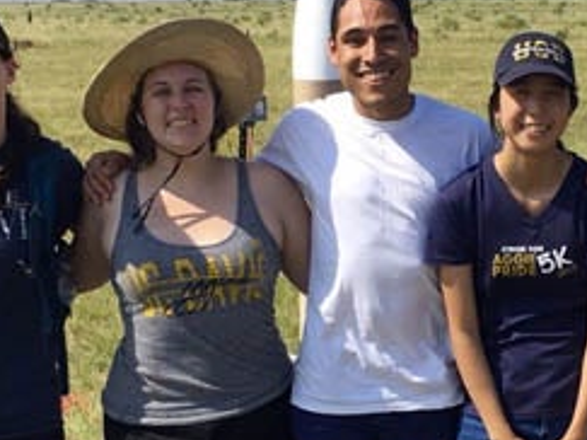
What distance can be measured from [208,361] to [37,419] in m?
0.42

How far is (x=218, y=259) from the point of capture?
329 centimetres

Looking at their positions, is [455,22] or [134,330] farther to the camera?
[455,22]

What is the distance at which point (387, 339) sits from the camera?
11.0 ft

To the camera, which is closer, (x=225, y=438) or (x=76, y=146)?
(x=225, y=438)

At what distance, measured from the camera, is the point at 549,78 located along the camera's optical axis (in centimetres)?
313

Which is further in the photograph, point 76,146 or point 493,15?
point 493,15

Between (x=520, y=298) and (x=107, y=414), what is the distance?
3.43 ft

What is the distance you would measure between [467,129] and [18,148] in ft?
3.62

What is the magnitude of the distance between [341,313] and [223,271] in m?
0.31

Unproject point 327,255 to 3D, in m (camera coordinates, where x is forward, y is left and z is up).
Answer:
(3.40, -0.09, -0.09)

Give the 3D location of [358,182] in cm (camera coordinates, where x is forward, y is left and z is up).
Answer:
(337, -16, 9)

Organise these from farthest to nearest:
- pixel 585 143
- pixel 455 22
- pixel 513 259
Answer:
pixel 455 22 → pixel 585 143 → pixel 513 259

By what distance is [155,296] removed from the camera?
10.8ft

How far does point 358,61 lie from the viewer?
134 inches

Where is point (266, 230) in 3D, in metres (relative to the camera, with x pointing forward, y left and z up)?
(3.38, 0.06, -0.03)

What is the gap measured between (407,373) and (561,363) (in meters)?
0.38

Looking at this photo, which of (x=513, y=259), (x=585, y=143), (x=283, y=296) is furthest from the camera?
(x=585, y=143)

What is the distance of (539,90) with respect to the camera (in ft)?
10.3

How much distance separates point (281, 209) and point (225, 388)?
460 mm

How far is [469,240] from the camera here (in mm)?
3207

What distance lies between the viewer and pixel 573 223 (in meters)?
3.16

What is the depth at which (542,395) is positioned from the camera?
3203 millimetres
